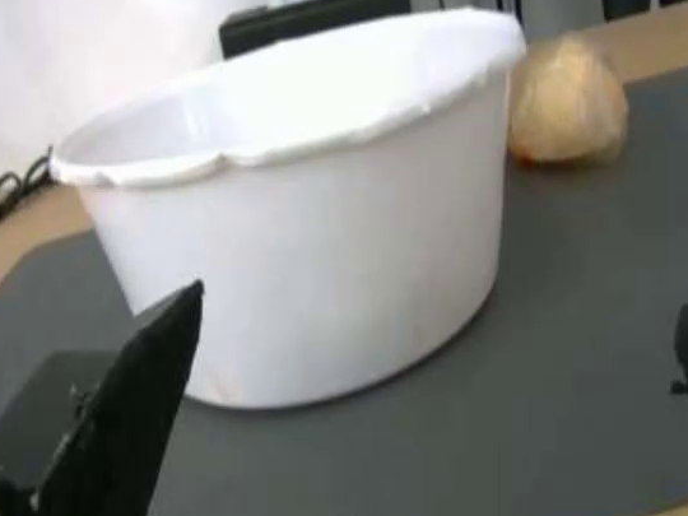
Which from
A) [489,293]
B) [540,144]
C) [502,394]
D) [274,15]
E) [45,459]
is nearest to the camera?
[45,459]

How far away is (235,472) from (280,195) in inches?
3.37

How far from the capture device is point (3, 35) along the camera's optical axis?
765 mm

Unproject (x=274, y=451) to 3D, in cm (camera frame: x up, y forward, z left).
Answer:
(-5.8, 24.7, 2.7)

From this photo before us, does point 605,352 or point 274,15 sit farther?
point 274,15

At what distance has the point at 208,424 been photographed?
271mm

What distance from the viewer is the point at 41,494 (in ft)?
0.253

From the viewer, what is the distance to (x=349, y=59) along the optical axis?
0.403 metres

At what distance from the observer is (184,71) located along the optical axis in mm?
785

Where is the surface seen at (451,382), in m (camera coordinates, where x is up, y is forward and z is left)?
(-0.039, 0.253, -0.045)

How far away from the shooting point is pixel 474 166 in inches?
9.76

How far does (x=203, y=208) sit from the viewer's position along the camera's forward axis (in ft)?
0.737

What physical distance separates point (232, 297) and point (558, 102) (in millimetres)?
248

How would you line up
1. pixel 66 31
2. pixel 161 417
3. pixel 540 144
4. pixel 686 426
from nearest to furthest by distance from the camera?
pixel 161 417
pixel 686 426
pixel 540 144
pixel 66 31

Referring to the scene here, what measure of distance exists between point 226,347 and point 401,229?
3.16 inches

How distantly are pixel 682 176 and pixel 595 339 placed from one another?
0.498 ft

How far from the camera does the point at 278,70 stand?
1.352ft

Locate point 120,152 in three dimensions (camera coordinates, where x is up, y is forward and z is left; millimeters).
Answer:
(42, 345, 119)

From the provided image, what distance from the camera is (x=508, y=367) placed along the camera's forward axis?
252 mm

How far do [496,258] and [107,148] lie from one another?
8.16 inches

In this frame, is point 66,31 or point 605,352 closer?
point 605,352

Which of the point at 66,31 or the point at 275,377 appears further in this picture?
the point at 66,31

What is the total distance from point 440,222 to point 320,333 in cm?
5.7
